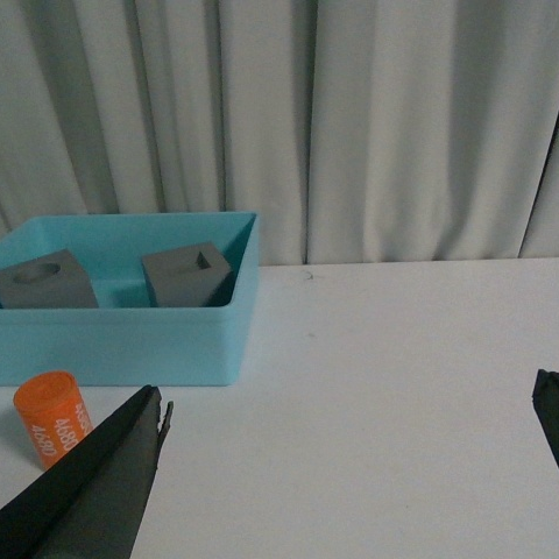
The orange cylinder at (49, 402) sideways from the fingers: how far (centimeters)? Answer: left: 19.8
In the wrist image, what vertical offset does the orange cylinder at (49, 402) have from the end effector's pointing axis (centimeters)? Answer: down: 18.9
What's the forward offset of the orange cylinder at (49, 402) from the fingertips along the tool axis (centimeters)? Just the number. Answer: 18.9
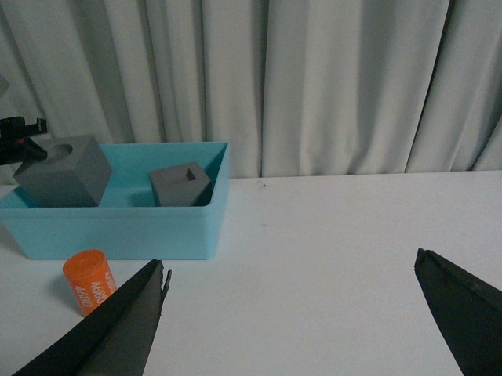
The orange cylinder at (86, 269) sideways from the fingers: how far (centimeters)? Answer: left: 19.9
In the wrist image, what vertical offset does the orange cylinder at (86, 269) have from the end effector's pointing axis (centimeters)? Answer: down: 18.8
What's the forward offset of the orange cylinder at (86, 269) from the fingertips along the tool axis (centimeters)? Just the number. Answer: 18.9
